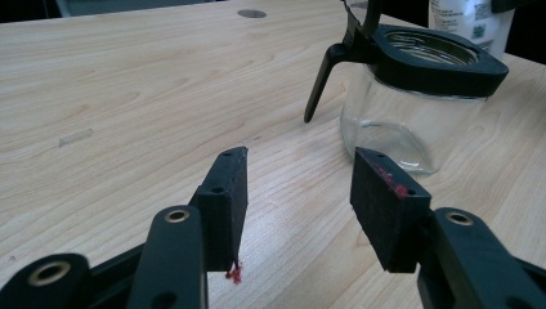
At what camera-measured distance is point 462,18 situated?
272 mm

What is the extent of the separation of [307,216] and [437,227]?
0.350 feet

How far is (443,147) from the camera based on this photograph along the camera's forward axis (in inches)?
7.33

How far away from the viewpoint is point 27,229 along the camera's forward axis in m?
0.145

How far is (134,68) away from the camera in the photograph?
0.286m

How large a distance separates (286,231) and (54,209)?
0.131 metres

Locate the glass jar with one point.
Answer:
(393, 121)

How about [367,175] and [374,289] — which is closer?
[367,175]

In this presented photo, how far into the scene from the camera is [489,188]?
0.202 metres

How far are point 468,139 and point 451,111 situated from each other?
10.2 cm

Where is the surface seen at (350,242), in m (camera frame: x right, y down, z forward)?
(0.044, 0.050, 0.158)

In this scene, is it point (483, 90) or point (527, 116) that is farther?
point (527, 116)

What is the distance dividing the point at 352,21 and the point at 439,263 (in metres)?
0.148

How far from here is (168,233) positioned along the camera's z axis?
0.204 feet

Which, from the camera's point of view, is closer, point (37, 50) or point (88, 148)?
point (88, 148)

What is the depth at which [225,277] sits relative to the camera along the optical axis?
136 mm

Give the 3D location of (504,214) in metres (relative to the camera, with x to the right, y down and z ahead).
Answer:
(0.153, 0.039, 0.184)

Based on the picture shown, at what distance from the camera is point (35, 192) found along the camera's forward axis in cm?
16.3
